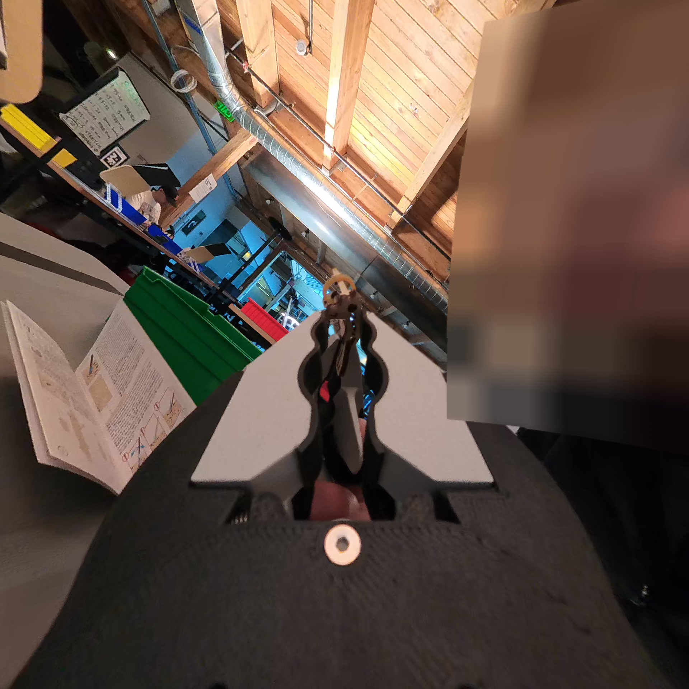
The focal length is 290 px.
Depth order question: does pixel (542, 497) come after pixel (106, 23) going away from the camera? Return JSON.
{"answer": false}
Would you say pixel (190, 674) sits under 18 mm away from the camera? Return JSON.
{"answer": false}
Give an estimate of the distance between pixel (542, 497) and pixel (317, 182). Give it in millimeters. Return JSON.
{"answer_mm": 4397}
Find the depth of pixel (259, 69). Give it in millimeters. Return JSON.
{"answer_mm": 3460}
what is the distance from camera to pixel (169, 346) minus the distance to pixel (60, 564)
Give it in millimeters. Return JSON.
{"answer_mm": 274}
